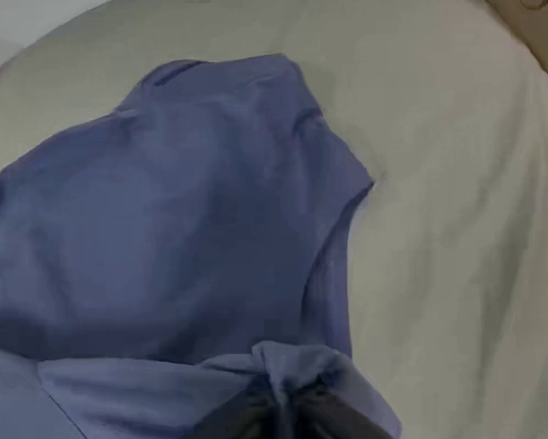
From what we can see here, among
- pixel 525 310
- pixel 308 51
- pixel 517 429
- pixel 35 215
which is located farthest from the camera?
pixel 308 51

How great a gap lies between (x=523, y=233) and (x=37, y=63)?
0.94m

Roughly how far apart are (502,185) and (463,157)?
40mm

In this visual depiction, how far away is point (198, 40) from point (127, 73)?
10.9cm

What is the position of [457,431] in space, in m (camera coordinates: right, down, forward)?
(0.111, 0.125, 0.136)

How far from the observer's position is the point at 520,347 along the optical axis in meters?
0.15

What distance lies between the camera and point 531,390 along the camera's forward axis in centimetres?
13.5

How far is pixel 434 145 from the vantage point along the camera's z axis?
23.7cm

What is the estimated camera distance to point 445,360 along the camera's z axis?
0.16 m

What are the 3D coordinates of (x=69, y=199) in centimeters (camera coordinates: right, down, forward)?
(-17.0, -2.0, 22.5)

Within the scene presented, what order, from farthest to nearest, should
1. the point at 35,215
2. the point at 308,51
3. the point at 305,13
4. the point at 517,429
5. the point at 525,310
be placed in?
the point at 305,13 → the point at 308,51 → the point at 35,215 → the point at 525,310 → the point at 517,429

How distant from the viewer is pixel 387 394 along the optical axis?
0.514ft

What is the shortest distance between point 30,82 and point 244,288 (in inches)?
26.88

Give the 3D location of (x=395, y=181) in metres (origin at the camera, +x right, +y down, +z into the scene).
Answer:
(0.092, -0.030, 0.225)

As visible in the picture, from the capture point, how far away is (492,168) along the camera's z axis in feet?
0.72

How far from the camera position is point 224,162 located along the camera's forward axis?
0.768 feet

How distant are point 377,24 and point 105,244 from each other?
0.40m

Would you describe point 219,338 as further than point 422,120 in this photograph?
No

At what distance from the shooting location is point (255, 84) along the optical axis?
26.6 centimetres

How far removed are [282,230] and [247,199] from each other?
3.5cm

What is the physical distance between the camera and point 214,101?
0.26 meters

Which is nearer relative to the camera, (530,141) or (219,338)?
(219,338)

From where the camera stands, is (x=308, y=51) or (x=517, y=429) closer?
(x=517, y=429)
